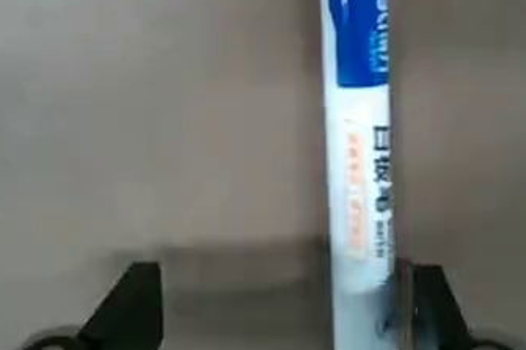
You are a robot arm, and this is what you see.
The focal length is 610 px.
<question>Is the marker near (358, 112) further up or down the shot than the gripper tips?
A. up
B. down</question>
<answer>A</answer>
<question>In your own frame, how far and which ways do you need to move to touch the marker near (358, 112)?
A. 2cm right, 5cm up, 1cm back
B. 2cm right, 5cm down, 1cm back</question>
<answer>A</answer>
